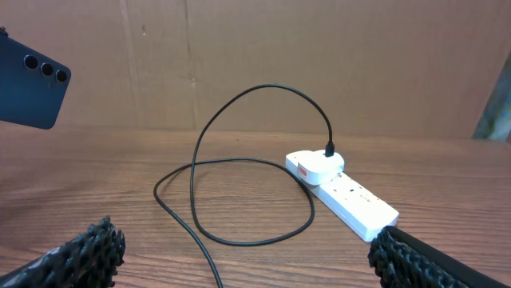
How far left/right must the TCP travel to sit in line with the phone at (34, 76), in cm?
22.2 cm left.
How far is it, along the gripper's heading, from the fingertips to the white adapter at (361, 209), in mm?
208 mm.
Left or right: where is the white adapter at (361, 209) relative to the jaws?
Right.
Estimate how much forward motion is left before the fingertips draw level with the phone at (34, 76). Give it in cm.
18.9 cm.
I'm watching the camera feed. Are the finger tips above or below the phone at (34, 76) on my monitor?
Below.
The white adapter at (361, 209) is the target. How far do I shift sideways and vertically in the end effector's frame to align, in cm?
14.4 cm right and 15.4 cm down.
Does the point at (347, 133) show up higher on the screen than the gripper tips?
Yes.
